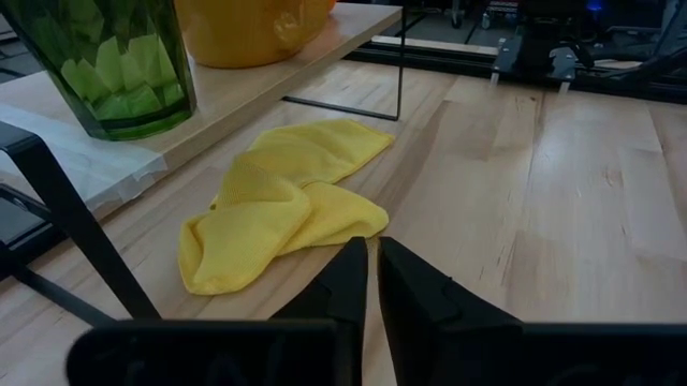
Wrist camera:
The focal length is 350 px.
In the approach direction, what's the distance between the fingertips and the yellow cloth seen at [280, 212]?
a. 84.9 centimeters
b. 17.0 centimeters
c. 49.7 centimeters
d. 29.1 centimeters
b
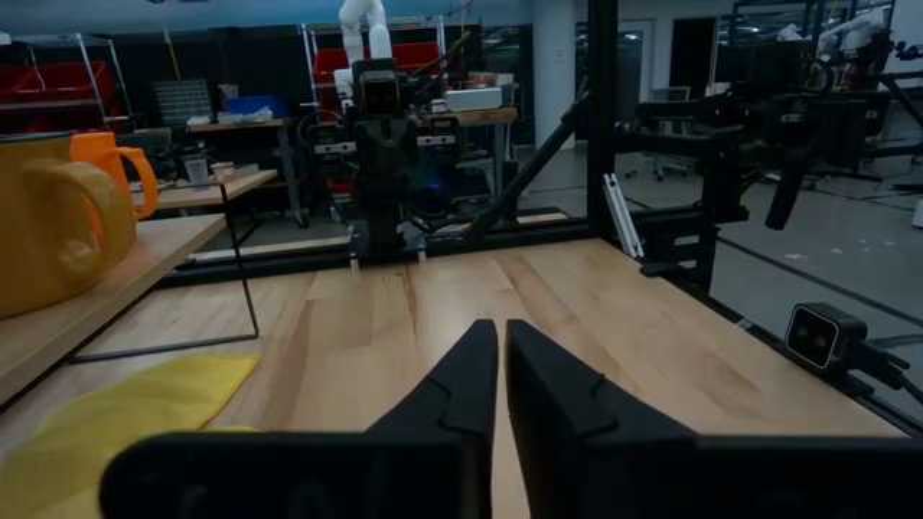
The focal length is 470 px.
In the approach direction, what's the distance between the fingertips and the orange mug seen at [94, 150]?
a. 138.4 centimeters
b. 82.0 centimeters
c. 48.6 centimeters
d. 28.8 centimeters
d
